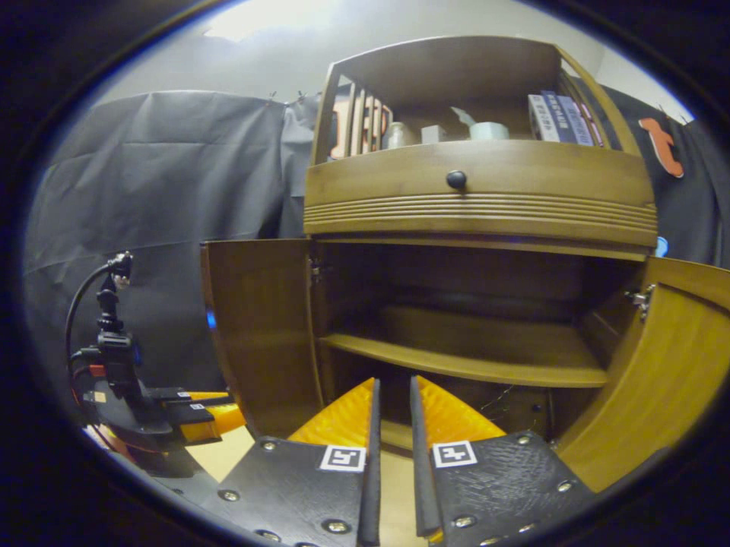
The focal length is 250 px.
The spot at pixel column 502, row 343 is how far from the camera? Roughly 41 cm from the viewpoint.
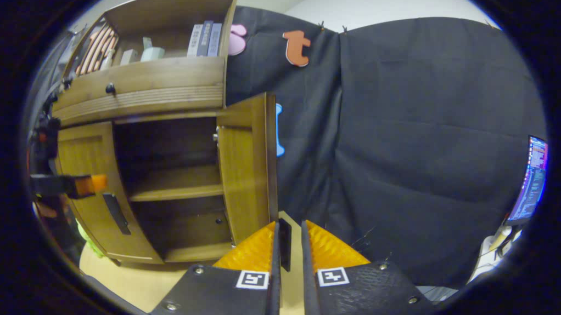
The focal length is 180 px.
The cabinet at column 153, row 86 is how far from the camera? Roughly 29 cm from the viewpoint.
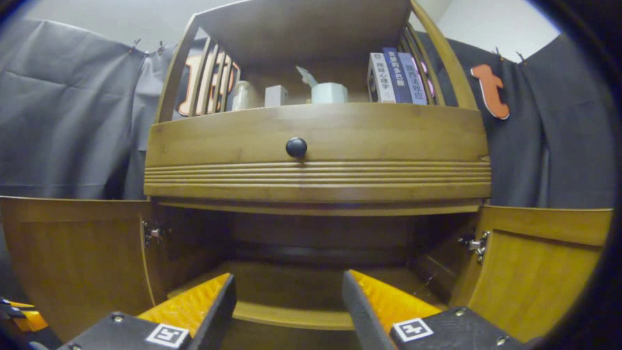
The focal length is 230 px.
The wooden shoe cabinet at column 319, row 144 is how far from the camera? Roughly 29 cm from the viewpoint.
